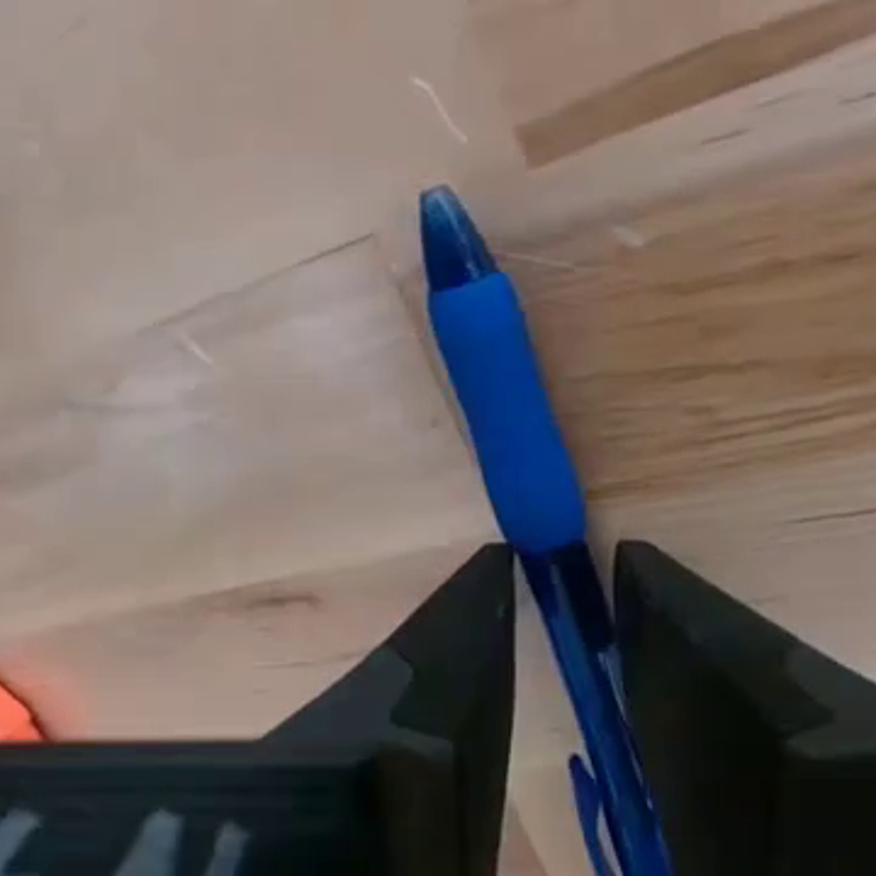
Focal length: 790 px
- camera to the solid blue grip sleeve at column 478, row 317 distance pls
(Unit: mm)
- The depth is 80 millimeters.
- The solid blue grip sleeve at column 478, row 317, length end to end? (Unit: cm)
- Roughly 3.1 centimeters at its longest.
